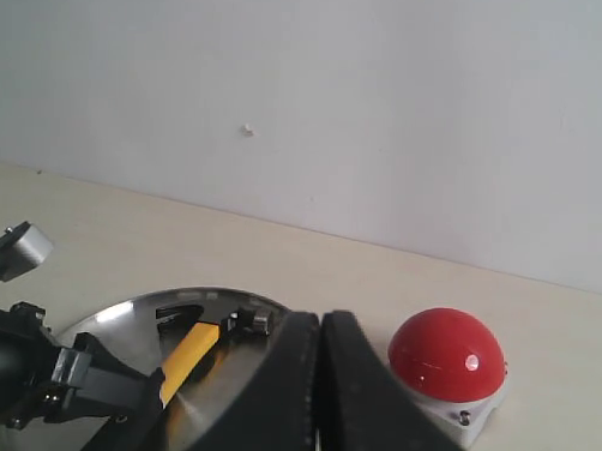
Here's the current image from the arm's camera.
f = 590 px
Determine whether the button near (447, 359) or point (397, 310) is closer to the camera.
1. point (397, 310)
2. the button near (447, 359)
2. the button near (447, 359)
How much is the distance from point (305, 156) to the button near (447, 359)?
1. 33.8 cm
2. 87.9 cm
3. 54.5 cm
1. 33.8 cm
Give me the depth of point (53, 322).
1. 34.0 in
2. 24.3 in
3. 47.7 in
2. 24.3 in
